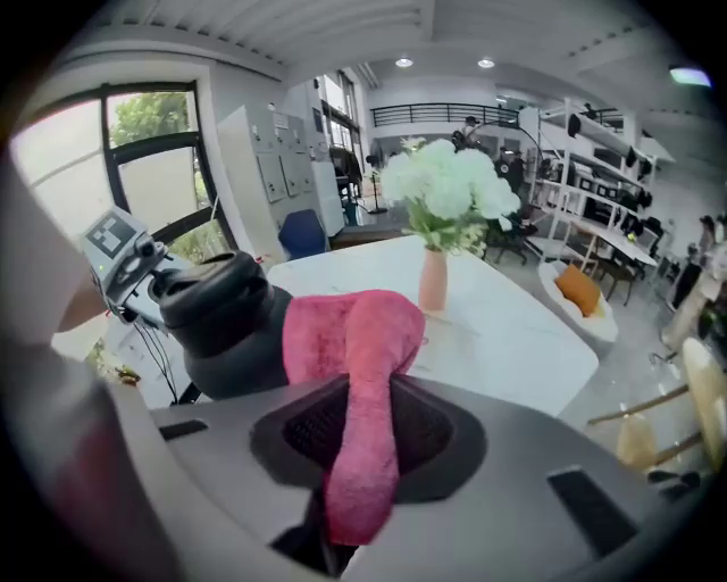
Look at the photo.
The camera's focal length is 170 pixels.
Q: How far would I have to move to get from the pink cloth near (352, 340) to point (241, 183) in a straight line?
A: Just about 1858 mm.
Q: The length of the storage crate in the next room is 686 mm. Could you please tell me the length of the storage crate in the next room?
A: 686 mm
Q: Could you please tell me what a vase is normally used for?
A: Holding flowers
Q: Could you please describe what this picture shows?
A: A wide-angle view of a bright indoor workspace, with a gripper holding a pink cloth near a white table that has a vase of white flowers on it.
